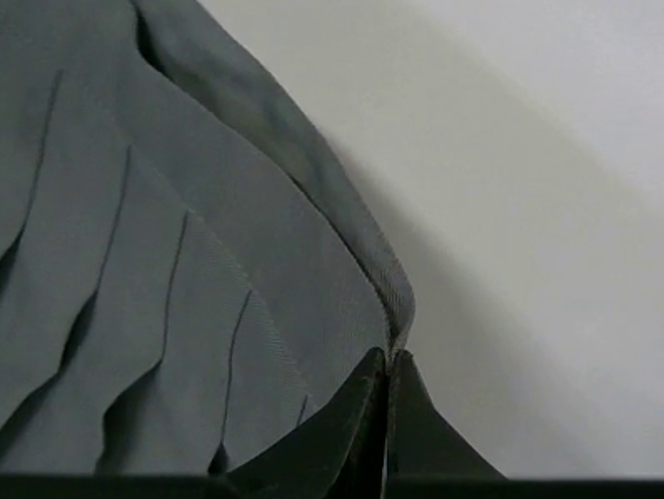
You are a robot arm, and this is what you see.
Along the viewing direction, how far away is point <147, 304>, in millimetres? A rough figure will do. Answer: 362 mm
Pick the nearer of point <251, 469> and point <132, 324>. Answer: point <251, 469>
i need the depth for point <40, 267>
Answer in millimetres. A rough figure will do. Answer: 382 mm
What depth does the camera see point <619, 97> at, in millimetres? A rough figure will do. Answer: 354 mm
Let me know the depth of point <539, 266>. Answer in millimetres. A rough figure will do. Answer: 345 mm
